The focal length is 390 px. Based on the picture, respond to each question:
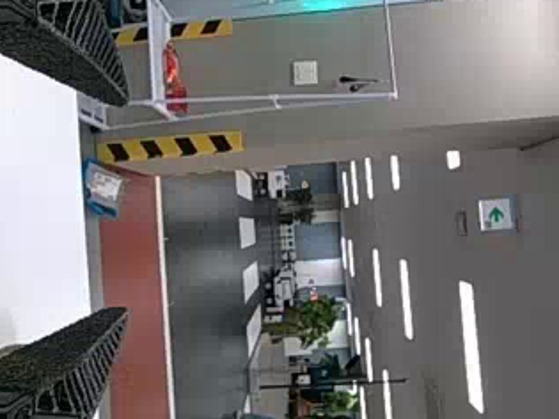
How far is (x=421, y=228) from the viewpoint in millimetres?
5282

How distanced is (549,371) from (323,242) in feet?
28.660

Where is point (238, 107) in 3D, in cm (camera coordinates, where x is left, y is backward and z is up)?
(21.4, -201.4, 53.6)

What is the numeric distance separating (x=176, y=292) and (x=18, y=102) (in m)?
3.048

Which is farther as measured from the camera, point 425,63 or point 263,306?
point 263,306

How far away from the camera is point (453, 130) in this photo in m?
2.061

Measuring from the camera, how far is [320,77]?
2022mm

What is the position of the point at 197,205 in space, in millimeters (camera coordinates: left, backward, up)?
(886, -4185, 49)

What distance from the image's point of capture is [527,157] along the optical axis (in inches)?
105.34

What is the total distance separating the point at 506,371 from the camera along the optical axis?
320.5 cm

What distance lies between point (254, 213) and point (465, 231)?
5.902 meters

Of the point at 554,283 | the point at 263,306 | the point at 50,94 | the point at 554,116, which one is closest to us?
the point at 50,94

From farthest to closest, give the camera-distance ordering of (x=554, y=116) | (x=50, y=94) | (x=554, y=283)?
(x=554, y=283), (x=554, y=116), (x=50, y=94)

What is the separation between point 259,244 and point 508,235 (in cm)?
713.2

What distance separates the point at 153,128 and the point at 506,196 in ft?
8.729

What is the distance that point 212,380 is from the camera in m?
4.205

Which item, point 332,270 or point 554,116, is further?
point 332,270

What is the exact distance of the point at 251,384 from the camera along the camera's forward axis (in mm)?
6493

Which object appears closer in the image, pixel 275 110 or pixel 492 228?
pixel 275 110

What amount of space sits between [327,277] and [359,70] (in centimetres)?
971.3

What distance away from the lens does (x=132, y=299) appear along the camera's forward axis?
7.895ft

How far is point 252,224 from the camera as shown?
8.779 m

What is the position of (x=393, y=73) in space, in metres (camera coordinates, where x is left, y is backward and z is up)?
(-0.537, -1.805, 0.644)
